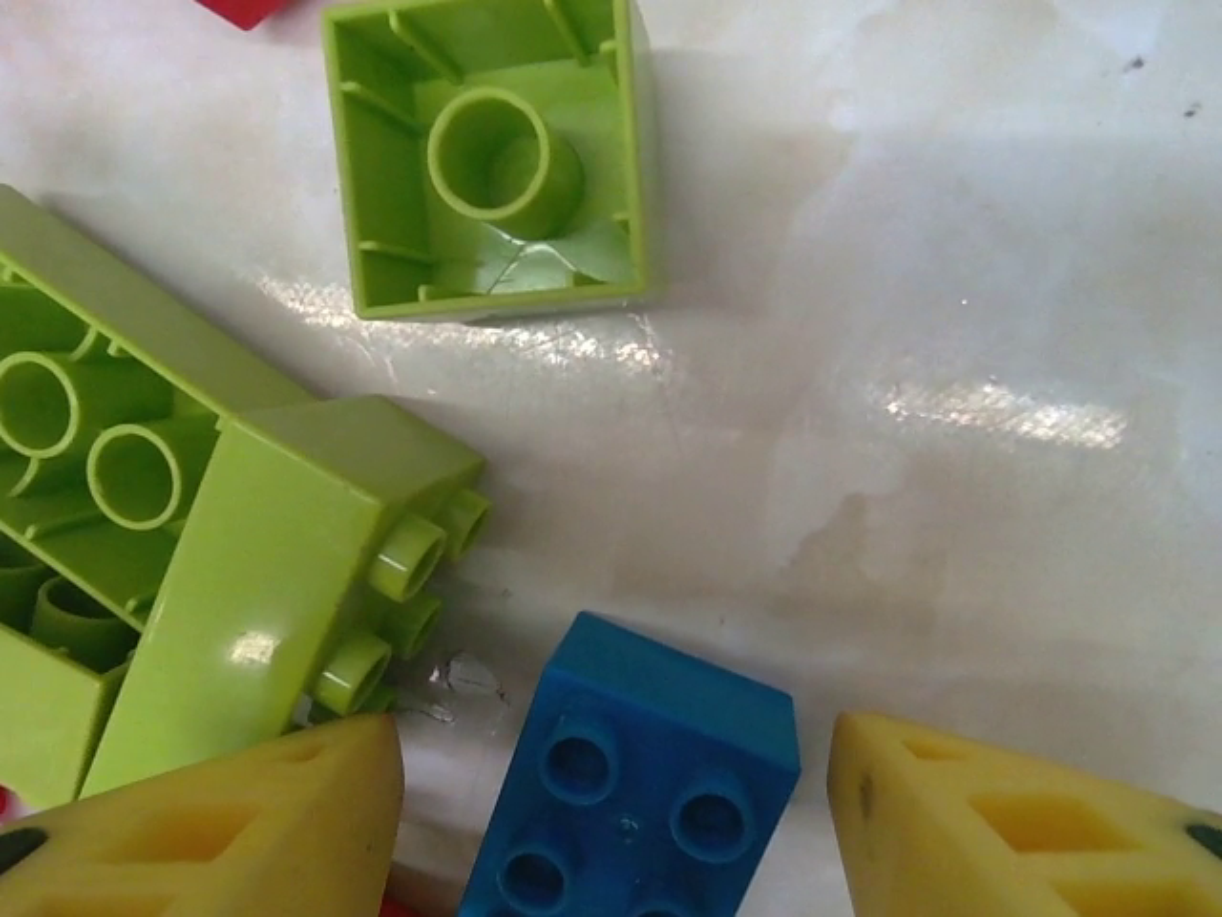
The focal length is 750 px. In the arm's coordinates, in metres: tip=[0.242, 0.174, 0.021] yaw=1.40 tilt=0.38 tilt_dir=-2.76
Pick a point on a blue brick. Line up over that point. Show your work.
Blue brick: pixel (655, 768)
Spot straight below the gripper: (616, 750)
Offset right in the picture: about 0.006 m
Offset up in the picture: about 0.001 m
Picture right, in the arm's axes = (cos(yaw), sin(yaw)) = (cos(1.40), sin(1.40)) = (0.170, 0.985)
Picture up, in the arm's axes = (-sin(yaw), cos(yaw)) = (-0.985, 0.170)
Move = offset right * picture right + offset up * picture up = 0.006 * (0.170, 0.985) + 0.001 * (-0.985, 0.170) = (0.000, 0.006) m
Goal = tip + move = (0.242, 0.174) + (0.000, 0.006) = (0.242, 0.180) m
Length of the move = sqrt(0.000^2 + 0.006^2) = 0.006 m
Lined up to begin with (within 0.02 m)? 0.006 < 0.02, so yes
